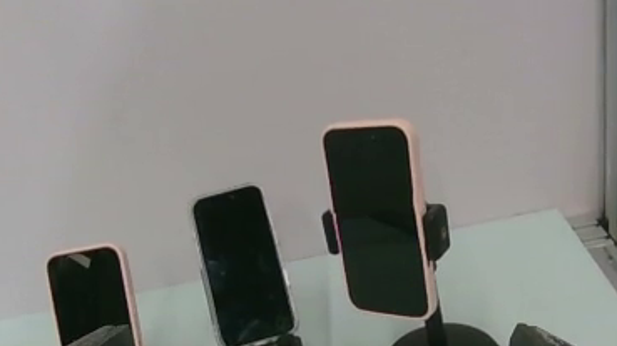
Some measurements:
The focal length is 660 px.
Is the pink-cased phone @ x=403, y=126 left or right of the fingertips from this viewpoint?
Right

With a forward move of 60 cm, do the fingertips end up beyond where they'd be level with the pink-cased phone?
Yes

